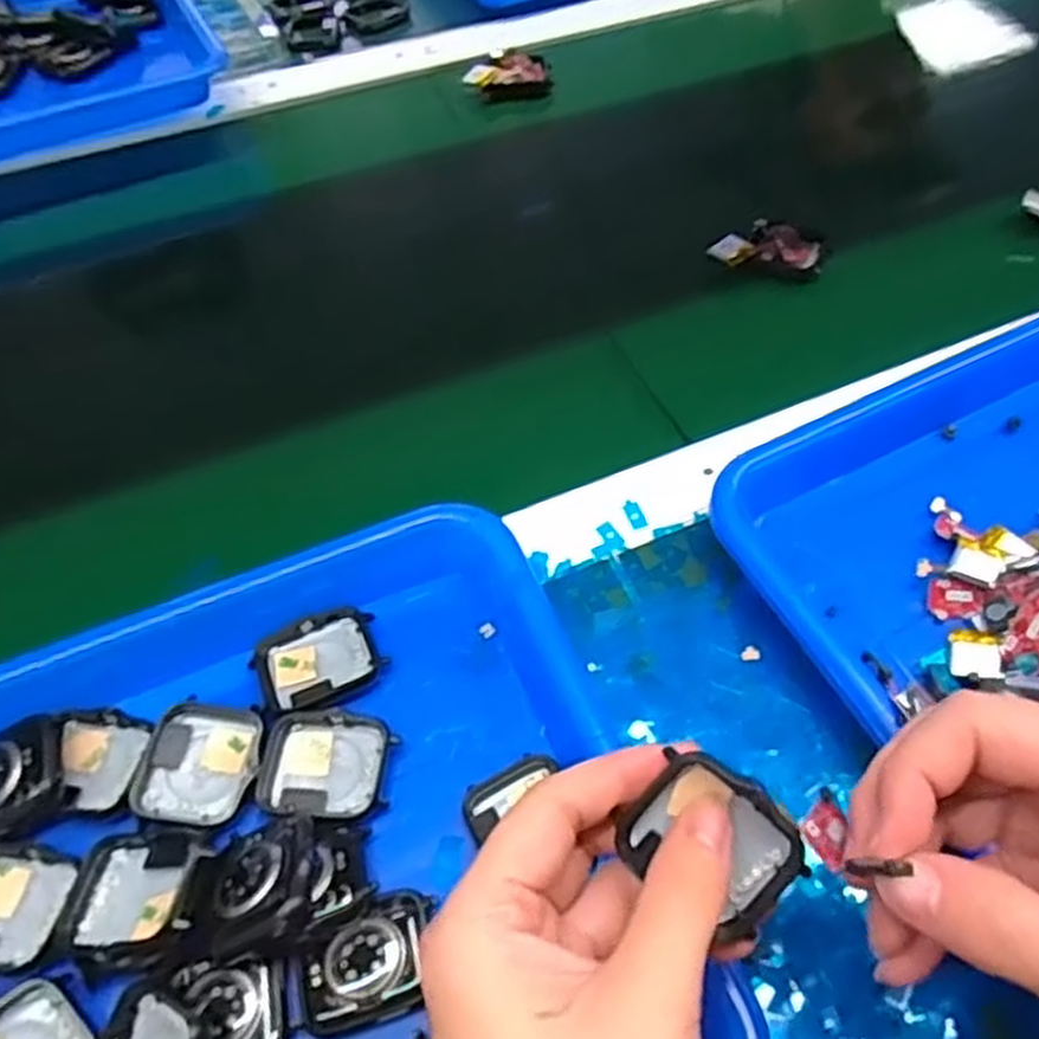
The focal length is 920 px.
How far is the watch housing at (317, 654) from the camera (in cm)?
35.8
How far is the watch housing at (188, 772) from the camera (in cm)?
33.2
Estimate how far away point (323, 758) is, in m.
0.326
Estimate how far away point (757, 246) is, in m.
0.523
